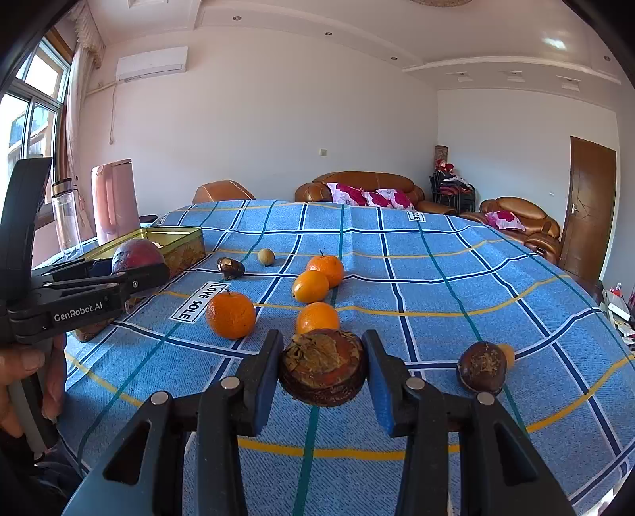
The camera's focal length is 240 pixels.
distance from camera to the small yellow fruit near (266, 256)? [millimetres] No need to be exact.
Answer: 364
In this image, which is closer: the flat brown dried fruit near (324, 365) or the spot at (473, 291)?
Answer: flat brown dried fruit near (324, 365)
From where the camera sits, does the dark brown fruit near (230, 267) lie nearer than the spot at (392, 445)?
Answer: No.
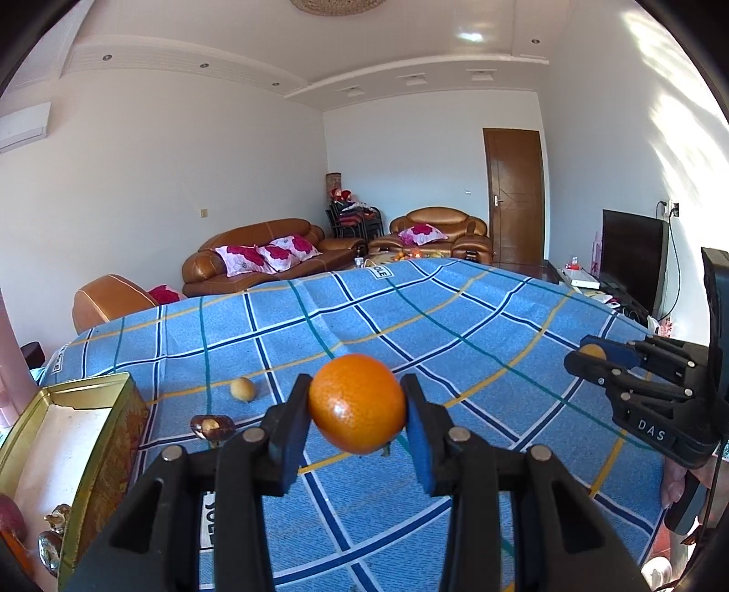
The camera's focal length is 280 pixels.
distance from camera to the orange near (358, 403)? [millimetres] No need to be exact.
Answer: 92
In this image, which is closer: the spot at (245, 271) or the spot at (446, 507)?
Answer: spot at (446, 507)
From where the camera sits, does the spot at (284, 293) lie nearer than the spot at (336, 519)?
Answer: No.
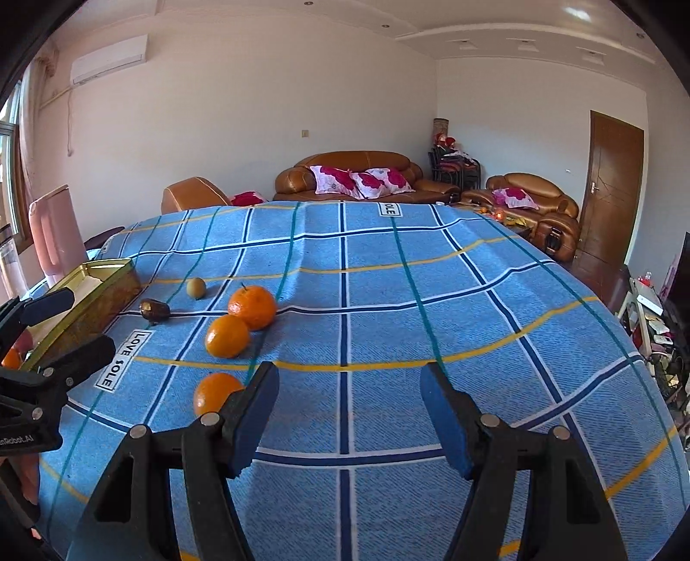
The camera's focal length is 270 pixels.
distance from camera to the blue checked tablecloth near (431, 302)? [millimetres] No need to be exact.
Answer: 267
In this image, which is closer: the spot at (347, 136) or the spot at (334, 315)?
Answer: spot at (334, 315)
From where the camera sits, does the spot at (296, 320) lie nearer than the spot at (415, 97)?
Answer: Yes.
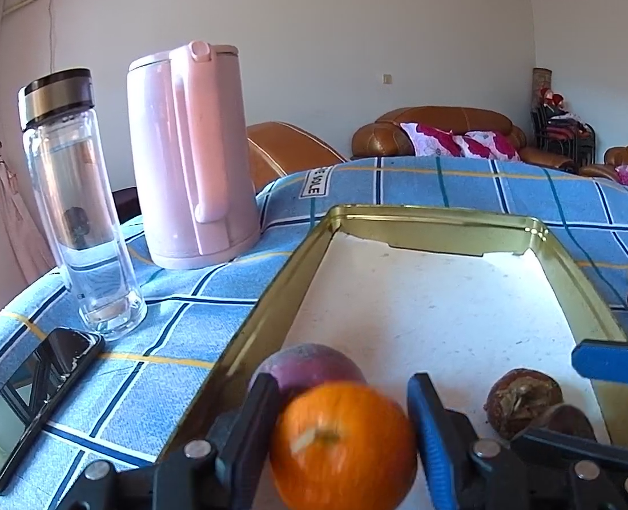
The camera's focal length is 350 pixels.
distance from camera to the pink kettle near (192, 156)? [millimetres] No need to be exact.
Answer: 289
In this image, which is closer: the gold-rimmed tray near (269, 298) or the spot at (460, 19)?
Answer: gold-rimmed tray near (269, 298)
From where the camera sits, does the spot at (551, 40) lie nearer than the reddish-purple fruit near (315, 367)?
Answer: No.
